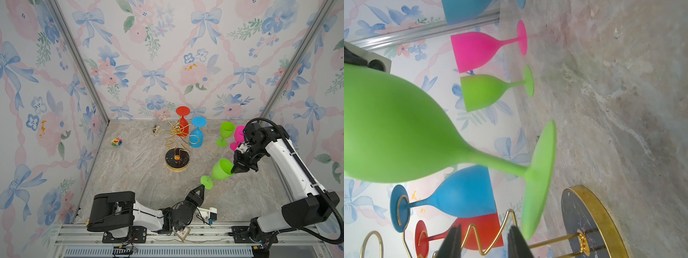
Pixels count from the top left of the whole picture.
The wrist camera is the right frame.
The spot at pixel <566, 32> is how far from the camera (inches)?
11.5 inches
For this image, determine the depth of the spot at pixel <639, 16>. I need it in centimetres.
17.8 centimetres
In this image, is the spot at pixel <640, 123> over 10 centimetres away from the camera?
yes
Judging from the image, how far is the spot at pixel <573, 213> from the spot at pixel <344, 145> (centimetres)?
33.7 centimetres
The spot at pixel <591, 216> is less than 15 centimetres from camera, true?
no
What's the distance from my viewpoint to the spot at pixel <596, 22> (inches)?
9.0 inches
